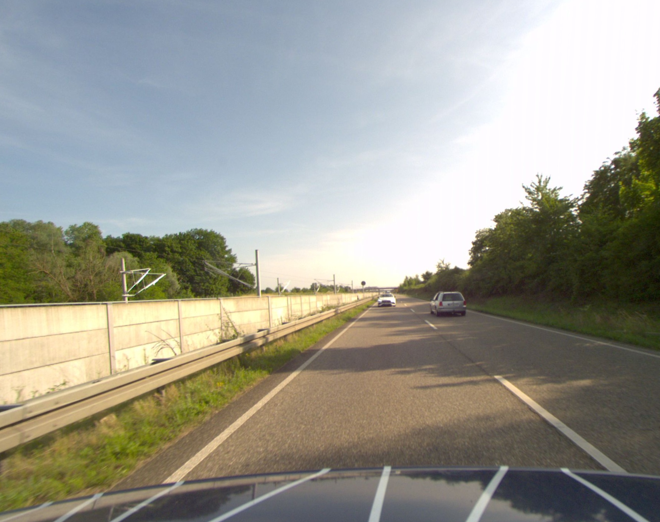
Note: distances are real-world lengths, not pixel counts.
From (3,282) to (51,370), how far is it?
63559mm

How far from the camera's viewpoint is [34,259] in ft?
231

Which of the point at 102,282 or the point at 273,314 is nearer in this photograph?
the point at 273,314

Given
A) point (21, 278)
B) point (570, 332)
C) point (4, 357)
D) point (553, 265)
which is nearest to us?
point (570, 332)

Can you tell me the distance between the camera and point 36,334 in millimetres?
13126

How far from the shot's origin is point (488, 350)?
8.33 metres

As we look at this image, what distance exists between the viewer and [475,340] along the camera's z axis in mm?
10120

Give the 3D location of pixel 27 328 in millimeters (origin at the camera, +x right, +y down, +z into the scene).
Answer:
(-9507, 2288, 12886)

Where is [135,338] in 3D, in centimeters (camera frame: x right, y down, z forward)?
(-862, 363, 1736)

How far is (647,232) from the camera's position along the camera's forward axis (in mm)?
12450

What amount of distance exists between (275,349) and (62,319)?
8.77 metres

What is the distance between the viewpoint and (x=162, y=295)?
79.4m

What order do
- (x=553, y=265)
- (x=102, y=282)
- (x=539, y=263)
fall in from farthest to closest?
1. (x=102, y=282)
2. (x=539, y=263)
3. (x=553, y=265)

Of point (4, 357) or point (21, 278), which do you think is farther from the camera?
point (21, 278)

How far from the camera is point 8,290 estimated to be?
62598 mm

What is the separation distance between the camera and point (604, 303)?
48.2 feet

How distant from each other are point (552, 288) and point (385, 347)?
48.5 feet

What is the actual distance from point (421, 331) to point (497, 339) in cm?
346

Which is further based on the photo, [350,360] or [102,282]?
[102,282]

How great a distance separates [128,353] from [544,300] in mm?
23472

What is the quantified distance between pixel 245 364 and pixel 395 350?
163 inches

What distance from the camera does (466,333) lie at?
11.9 meters

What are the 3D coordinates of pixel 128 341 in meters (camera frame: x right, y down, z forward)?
(-8.67, 3.67, 16.90)
